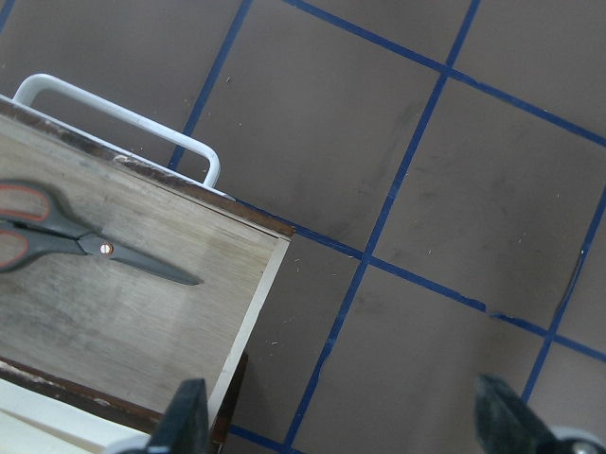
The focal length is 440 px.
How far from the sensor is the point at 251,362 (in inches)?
19.62

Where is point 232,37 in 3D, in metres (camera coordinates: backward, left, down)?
(-0.499, 0.082, -0.218)

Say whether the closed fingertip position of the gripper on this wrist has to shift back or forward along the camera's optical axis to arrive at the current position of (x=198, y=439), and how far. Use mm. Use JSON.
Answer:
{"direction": "back", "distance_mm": 27}

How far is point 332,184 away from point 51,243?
0.287m

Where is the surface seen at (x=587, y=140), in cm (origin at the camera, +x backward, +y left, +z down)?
(-51.9, -33.6, -10.5)

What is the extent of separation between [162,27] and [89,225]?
259mm

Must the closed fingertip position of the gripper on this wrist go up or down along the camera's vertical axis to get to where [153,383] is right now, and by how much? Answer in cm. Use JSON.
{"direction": "down", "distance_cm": 7.1}

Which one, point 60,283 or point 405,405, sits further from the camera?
point 405,405

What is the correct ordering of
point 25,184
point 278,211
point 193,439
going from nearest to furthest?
point 193,439, point 25,184, point 278,211

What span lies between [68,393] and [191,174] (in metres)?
0.275

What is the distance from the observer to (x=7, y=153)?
369 mm

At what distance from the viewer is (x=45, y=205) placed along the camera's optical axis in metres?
0.364

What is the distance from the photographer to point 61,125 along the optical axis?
1.027 ft

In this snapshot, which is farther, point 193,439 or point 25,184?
point 25,184

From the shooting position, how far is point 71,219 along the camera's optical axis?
1.199 ft

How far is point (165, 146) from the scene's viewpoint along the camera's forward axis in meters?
0.497

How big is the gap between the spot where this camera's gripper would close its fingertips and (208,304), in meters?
0.232

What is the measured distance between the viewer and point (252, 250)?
380mm

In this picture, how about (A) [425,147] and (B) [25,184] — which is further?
(A) [425,147]

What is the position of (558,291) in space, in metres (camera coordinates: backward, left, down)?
(-0.517, -0.299, 0.075)

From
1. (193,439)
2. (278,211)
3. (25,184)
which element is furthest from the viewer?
(278,211)

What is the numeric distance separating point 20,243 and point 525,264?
0.518 meters

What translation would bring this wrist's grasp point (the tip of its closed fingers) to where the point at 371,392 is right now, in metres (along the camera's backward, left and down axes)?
(-0.345, -0.065, 0.131)

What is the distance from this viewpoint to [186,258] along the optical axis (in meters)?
0.374

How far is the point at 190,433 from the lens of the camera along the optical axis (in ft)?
0.413

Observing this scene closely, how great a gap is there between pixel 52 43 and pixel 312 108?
0.300m

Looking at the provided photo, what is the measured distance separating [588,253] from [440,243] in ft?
0.587
